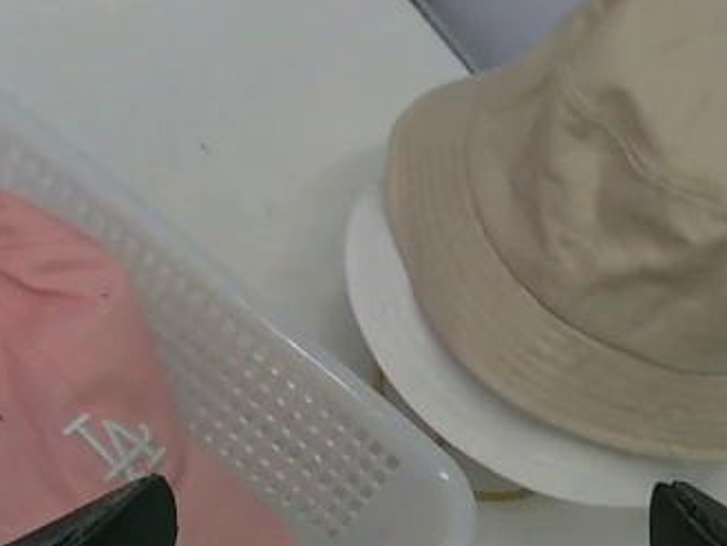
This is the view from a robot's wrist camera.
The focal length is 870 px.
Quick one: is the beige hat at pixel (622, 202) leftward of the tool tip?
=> no
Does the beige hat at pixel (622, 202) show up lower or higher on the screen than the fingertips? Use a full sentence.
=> The beige hat at pixel (622, 202) is higher in the image.
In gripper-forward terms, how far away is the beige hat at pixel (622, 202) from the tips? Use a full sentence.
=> Looking down the gripper's axis, the fingertips are behind the beige hat at pixel (622, 202) by 0.199 meters.
